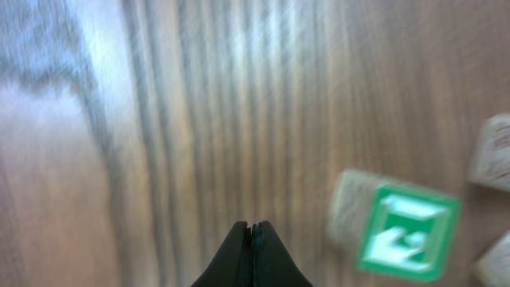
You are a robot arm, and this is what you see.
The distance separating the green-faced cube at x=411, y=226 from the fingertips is 5.6 centimetres.
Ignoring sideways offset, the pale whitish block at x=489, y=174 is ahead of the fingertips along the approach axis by 2.3 centimetres.
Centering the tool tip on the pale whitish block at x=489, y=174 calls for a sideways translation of 10.2 centimetres to the right.
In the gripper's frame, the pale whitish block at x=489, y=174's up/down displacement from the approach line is 1.1 centimetres up.
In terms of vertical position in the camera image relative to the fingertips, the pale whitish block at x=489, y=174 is further up.
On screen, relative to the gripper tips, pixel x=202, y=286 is lower.
